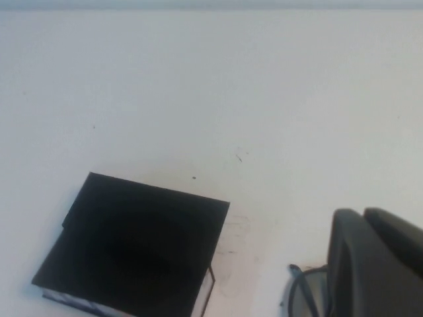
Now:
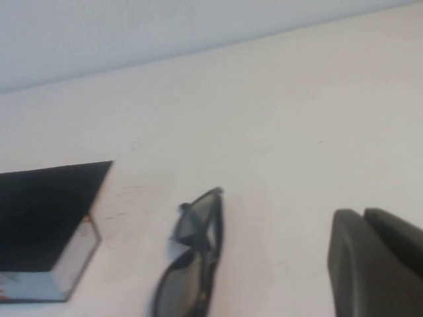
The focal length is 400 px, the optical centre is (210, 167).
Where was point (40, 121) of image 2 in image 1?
[142, 79]
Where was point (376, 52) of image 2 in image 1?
out of view
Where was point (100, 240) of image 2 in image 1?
[214, 282]
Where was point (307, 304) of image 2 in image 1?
out of view
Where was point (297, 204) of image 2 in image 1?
hidden
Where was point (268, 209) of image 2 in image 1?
hidden
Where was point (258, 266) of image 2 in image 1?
out of view
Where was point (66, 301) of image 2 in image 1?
out of view
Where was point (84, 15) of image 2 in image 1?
out of view
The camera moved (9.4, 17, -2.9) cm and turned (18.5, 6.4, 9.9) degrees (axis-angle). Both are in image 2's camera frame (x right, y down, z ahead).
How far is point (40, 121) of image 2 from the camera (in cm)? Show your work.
In image 1: (142, 79)
Lens distortion: small
Corrected for the turn = (142, 79) rotated by (-18.5, -6.4, -9.9) degrees = (93, 226)
Parallax in y = 226 - 121 = 105 px
Pixels from centre = 226 - 167 = 59 px
Depth = (focal length * move down - pixels from centre * move ahead) / parallax = (400 * 17 - 59 * (-2.9)) / 105 = (6800 - (-171.1)) / 105 = 6971.1 / 105 = 66.4 cm
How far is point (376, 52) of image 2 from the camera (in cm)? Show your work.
In image 1: out of view, so can't triangulate
Estimated depth: about 58.7 cm
